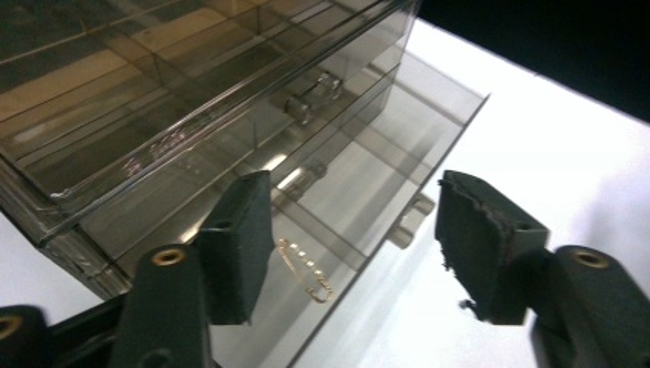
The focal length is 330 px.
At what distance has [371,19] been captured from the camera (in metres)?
0.179

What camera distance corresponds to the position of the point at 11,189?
92 millimetres

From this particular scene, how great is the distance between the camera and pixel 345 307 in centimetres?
19.1

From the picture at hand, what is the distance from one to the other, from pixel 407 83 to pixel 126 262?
0.718ft

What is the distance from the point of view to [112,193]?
97 millimetres

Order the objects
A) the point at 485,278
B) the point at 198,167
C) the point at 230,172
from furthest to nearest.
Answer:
1. the point at 230,172
2. the point at 198,167
3. the point at 485,278

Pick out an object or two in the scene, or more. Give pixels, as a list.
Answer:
- small chain (307, 269)

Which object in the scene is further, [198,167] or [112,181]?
[198,167]

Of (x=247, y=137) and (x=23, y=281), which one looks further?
(x=23, y=281)

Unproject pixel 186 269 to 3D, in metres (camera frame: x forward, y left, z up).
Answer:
(0.064, 0.027, -0.016)

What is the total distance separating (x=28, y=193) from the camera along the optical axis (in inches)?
3.62

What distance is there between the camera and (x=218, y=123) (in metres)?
0.121

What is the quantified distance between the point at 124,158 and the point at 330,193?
5.82 inches

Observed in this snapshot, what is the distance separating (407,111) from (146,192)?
222mm

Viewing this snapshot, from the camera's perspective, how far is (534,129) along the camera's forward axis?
30.8cm

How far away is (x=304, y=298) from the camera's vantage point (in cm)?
19.0

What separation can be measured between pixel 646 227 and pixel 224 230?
328mm

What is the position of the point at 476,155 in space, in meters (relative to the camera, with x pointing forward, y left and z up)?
(0.277, -0.126, 0.024)
